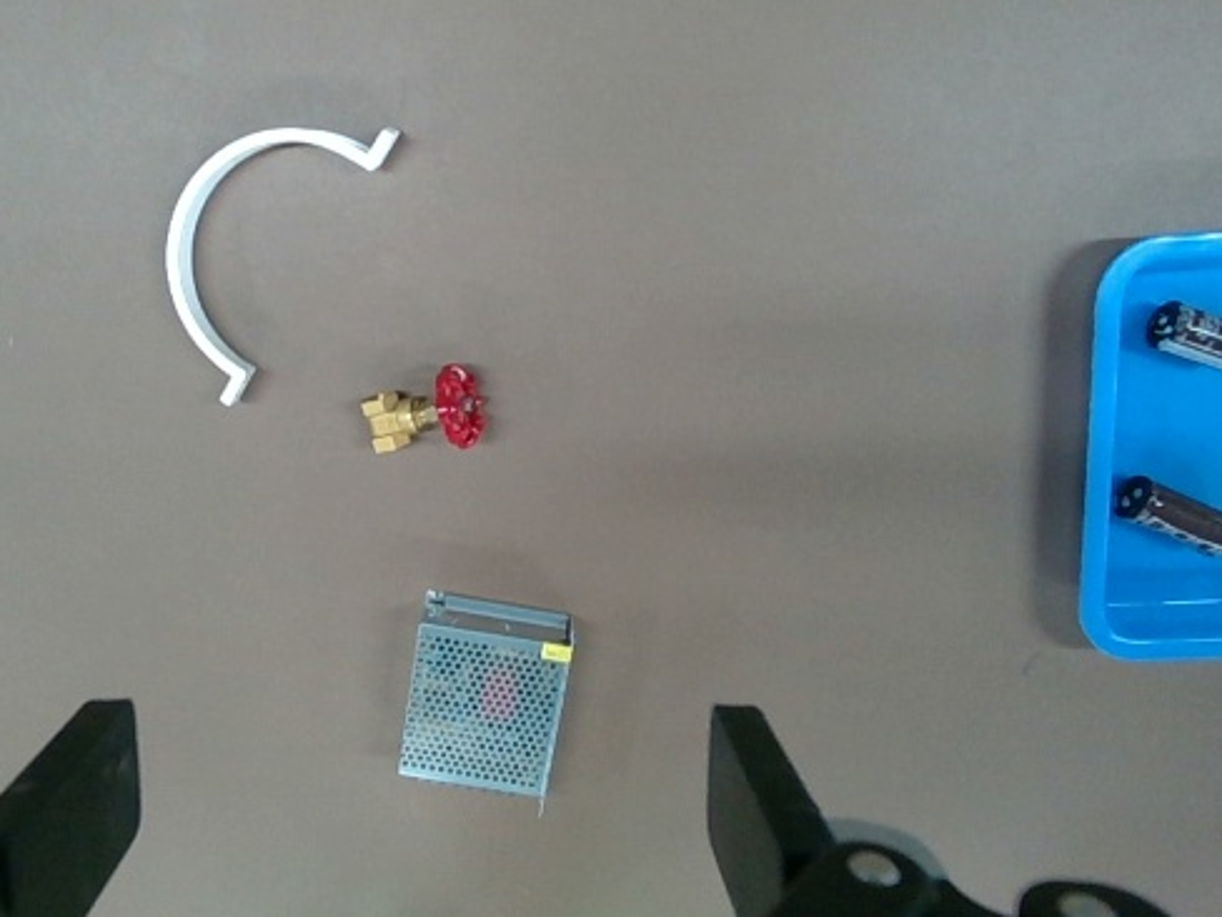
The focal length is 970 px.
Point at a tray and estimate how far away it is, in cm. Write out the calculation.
Position in the image: (1155, 607)
Edges: (1175, 236), (1175, 660)
Apparent size = 660 - 236 = 424 px
Actual size ≈ 26.4 cm
Distance from the camera = focal length × actual size / apparent size = 970 × 26.4 / 424 = 60.4 cm
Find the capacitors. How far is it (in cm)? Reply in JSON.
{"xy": [1200, 336], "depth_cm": 56.5}
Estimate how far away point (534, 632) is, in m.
0.627
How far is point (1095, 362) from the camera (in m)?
0.567
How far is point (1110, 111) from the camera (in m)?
0.571
